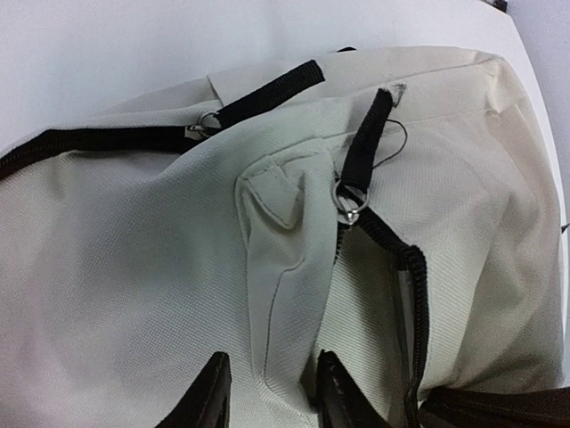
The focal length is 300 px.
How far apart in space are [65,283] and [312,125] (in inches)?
4.72

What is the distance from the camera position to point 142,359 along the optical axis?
103 millimetres

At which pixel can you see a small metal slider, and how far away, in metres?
(201, 127), 0.118 metres

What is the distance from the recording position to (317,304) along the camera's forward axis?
0.307 ft

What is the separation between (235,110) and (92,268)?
0.087 m

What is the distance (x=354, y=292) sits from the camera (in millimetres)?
114

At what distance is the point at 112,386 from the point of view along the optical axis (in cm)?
9.9

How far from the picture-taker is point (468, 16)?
30.5cm

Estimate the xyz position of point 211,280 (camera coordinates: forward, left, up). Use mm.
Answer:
(111, 25, -27)

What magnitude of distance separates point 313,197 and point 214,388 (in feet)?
0.216

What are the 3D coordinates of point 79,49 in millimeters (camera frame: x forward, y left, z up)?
(190, 164, 131)

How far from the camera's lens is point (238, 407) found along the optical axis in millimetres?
109

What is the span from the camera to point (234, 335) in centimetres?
11.1

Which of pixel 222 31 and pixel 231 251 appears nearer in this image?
pixel 231 251

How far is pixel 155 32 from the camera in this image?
0.207 metres

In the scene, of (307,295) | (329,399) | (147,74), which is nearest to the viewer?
(329,399)

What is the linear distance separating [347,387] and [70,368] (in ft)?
0.367

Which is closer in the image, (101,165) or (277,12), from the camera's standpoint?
(101,165)
